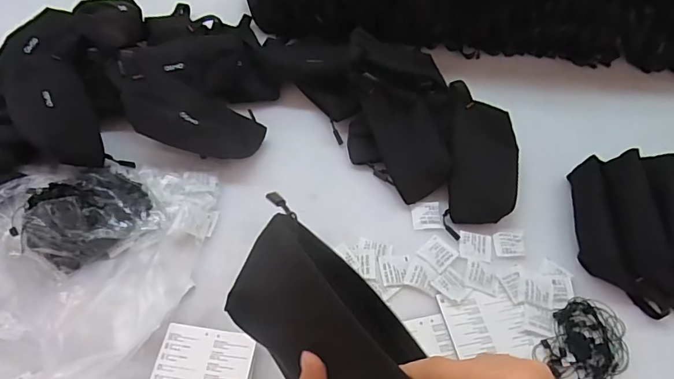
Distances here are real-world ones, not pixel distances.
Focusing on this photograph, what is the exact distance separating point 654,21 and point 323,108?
1.864ft

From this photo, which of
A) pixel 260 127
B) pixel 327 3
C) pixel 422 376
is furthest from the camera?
pixel 327 3

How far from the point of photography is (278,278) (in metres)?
0.303

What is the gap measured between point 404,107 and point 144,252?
0.403 metres

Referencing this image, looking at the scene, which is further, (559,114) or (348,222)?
(559,114)

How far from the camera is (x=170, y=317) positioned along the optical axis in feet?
1.651

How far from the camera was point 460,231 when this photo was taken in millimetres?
596

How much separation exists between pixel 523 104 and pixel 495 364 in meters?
0.639

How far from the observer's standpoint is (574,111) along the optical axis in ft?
2.552

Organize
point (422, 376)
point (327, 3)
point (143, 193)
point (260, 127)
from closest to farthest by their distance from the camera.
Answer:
point (422, 376) < point (143, 193) < point (260, 127) < point (327, 3)

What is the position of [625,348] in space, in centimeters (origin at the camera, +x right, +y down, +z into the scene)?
(32.5, 17.9, 50.9)

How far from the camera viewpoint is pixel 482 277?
55.8 cm

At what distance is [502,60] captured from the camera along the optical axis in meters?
0.821

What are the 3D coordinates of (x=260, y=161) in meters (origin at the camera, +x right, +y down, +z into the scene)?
(-0.110, -0.041, 0.654)

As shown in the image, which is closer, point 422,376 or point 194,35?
point 422,376

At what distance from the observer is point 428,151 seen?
24.98 inches

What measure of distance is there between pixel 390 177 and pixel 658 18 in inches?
21.09

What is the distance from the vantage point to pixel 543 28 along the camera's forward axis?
2.545 ft

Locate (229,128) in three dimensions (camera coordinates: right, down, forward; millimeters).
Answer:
(-150, -86, 633)

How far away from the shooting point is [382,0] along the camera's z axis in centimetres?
72.4

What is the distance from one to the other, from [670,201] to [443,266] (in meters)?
0.284

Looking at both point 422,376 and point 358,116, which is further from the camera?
point 358,116

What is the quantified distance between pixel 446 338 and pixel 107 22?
25.07 inches
